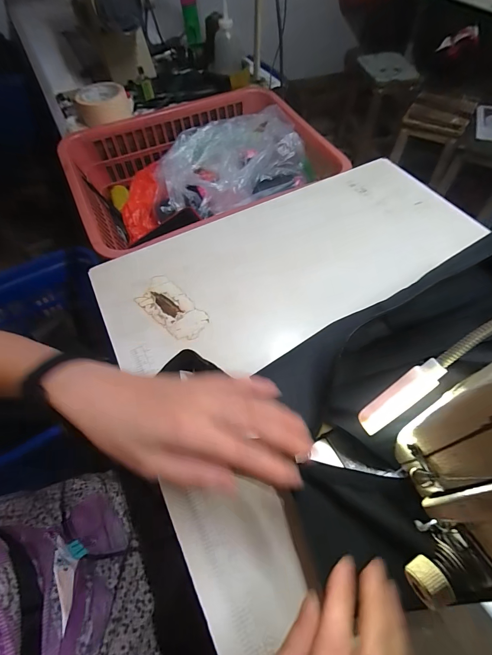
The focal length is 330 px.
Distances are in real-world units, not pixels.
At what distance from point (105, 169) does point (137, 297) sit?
0.435 meters

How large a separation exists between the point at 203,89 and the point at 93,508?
0.827 m

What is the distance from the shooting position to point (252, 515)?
11.29 inches

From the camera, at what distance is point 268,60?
72.9 centimetres

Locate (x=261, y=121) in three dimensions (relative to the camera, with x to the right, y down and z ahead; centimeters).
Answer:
(3.2, -42.5, 67.2)

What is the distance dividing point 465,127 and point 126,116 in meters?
1.142

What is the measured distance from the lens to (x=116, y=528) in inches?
17.33

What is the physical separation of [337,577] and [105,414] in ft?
0.597

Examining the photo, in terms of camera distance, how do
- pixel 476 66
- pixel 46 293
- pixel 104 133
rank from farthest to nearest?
pixel 476 66 > pixel 46 293 > pixel 104 133

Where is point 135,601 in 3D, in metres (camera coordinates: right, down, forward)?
(-0.132, 0.328, 0.390)

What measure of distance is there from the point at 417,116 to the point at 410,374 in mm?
1450

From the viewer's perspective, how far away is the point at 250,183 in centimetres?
61.5

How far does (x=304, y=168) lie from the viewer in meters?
0.665

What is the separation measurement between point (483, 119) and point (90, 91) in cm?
128.5

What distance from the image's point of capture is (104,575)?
401 mm

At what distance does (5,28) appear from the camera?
4.175ft

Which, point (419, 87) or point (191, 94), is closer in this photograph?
point (191, 94)

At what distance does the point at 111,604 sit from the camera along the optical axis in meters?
0.378

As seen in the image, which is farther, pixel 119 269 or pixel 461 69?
pixel 461 69

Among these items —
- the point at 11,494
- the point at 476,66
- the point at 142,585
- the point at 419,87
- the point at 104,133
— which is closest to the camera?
the point at 142,585

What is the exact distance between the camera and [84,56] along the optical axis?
0.902 meters

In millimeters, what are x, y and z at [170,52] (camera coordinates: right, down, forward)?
(-187, -680, 807)
